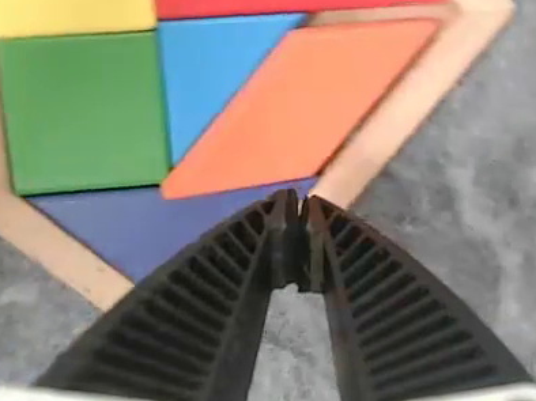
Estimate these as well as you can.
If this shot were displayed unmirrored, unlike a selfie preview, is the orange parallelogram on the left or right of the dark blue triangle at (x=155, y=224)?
right

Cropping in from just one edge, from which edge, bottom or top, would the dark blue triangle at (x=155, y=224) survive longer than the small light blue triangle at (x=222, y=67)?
top

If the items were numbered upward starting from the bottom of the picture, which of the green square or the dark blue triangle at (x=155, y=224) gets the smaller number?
the dark blue triangle

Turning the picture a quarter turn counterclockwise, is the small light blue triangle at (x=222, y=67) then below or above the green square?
above

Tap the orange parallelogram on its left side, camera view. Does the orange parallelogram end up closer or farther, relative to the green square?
farther

